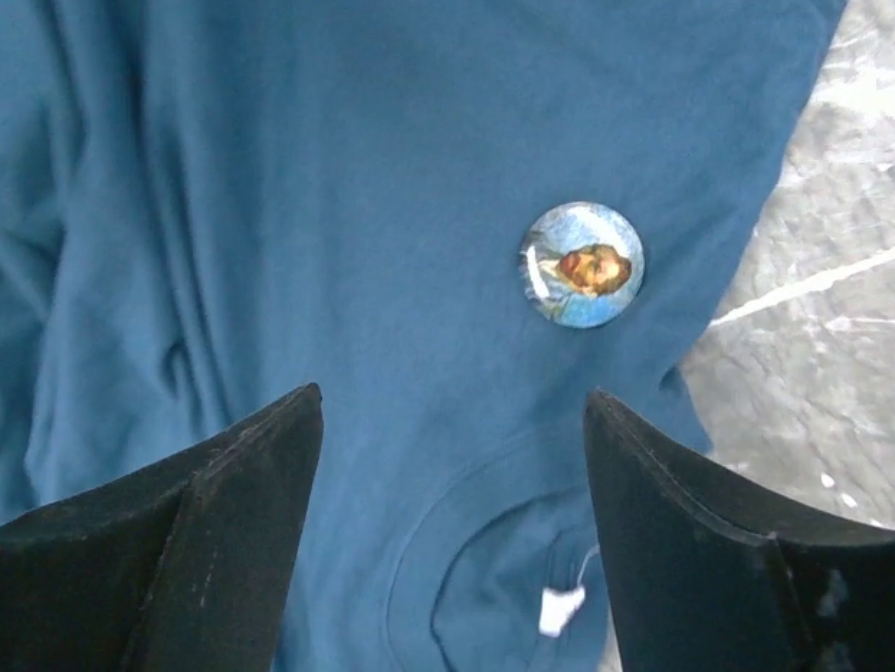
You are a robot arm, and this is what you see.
end effector approach offset of the cloth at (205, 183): 0.101 m
the cloth lateral position vs fingertips: Left by 0.091 m
